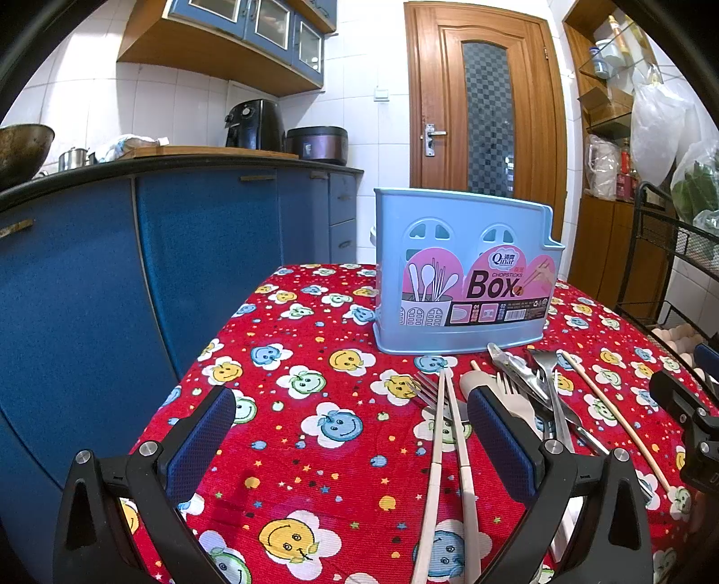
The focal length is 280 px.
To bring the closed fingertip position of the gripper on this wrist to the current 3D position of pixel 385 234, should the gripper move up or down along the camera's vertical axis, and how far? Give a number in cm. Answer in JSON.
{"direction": "up", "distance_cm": 9.1}

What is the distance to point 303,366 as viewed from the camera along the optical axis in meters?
0.231

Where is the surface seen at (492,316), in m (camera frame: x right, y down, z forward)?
(0.128, 0.009, 0.233)

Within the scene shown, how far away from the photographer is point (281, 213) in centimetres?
81.3

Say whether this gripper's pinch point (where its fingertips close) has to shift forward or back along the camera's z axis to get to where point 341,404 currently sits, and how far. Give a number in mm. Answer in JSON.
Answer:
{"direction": "forward", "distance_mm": 59}

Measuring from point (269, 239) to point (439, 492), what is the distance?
782 mm

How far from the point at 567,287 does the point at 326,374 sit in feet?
1.578

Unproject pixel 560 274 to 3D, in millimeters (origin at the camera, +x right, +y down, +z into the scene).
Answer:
(1152, -181, 1224)

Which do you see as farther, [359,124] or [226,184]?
[359,124]

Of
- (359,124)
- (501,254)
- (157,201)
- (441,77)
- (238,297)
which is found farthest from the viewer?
(359,124)

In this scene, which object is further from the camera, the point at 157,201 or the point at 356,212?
the point at 356,212

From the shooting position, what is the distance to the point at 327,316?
314mm

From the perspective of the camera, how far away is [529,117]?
0.971 m

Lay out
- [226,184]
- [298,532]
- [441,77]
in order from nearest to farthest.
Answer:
[298,532] → [226,184] → [441,77]

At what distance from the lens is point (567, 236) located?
1.145 meters

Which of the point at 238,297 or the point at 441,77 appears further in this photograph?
the point at 441,77

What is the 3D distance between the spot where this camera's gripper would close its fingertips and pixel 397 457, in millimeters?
62

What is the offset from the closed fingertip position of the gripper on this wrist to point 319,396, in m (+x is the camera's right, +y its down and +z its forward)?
(-0.025, 0.032, 0.066)

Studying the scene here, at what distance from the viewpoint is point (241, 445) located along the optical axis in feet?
0.491

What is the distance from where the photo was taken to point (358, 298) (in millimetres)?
360

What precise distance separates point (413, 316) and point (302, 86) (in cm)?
159.7

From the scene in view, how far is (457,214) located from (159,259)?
1.672 ft

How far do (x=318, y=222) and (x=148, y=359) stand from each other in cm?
83.1

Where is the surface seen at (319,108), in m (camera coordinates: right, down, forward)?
(-0.202, -1.159, 1.311)

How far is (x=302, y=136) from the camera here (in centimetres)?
110.9

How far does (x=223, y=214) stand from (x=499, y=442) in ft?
2.202

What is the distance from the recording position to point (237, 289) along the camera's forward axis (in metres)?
0.677
